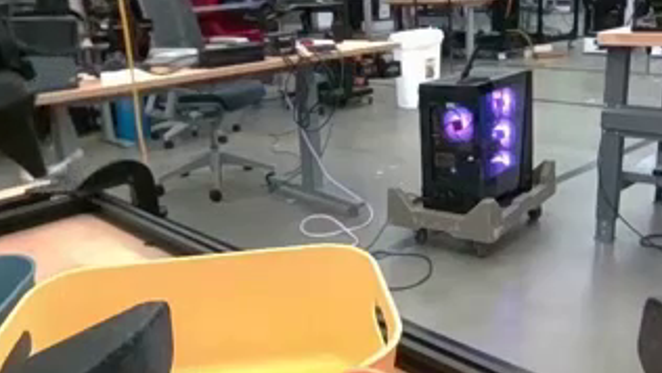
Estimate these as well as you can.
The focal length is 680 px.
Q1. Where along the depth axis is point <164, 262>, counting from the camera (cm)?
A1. About 42.6 cm from the camera.

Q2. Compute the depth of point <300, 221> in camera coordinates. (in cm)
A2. Estimated at 276.1 cm.

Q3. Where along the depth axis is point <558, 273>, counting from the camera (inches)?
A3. The depth is 82.3 in.

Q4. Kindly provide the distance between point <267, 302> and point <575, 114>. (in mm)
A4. Estimated: 3644 mm.

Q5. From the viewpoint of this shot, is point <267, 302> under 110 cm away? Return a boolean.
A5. true

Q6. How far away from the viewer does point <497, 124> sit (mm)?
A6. That's 2286 mm.

